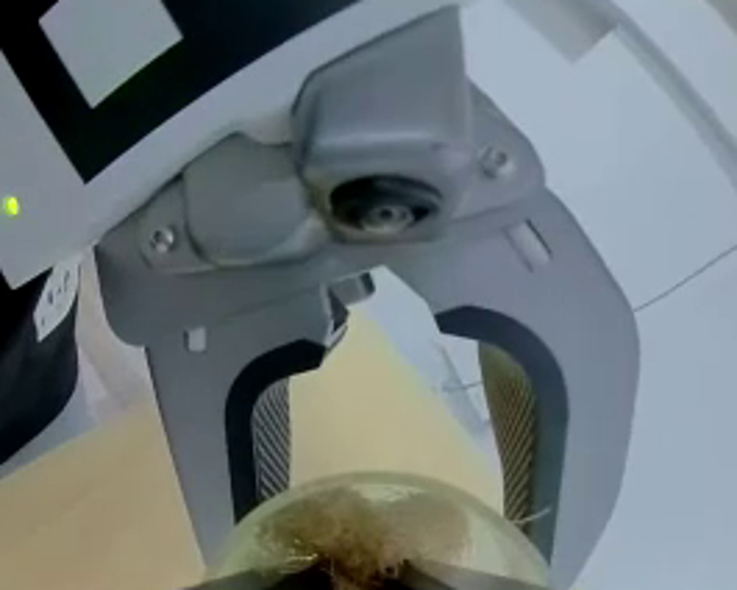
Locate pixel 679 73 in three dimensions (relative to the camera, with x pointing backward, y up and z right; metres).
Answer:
(-0.894, 0.583, 0.786)

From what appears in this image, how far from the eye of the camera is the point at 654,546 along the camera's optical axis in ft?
1.687

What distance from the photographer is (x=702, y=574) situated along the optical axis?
16.22 inches

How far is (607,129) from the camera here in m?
1.030

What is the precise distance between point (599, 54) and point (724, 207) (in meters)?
0.515

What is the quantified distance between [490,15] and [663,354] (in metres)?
1.074

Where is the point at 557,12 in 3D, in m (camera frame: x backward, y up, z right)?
(-1.058, 0.815, 0.535)

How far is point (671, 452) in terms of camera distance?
67.1cm

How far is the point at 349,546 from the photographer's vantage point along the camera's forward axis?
0.253ft

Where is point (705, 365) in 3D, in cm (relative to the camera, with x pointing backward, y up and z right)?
(-80.6, -13.9, 76.6)

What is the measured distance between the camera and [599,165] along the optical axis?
3.456ft

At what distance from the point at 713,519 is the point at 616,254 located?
2.449ft

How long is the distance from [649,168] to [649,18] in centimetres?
39.3

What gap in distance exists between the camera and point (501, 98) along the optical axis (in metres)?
1.164

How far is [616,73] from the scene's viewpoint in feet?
3.259

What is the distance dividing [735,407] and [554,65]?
96.9cm

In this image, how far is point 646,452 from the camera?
71.9cm

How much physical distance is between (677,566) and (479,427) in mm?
765
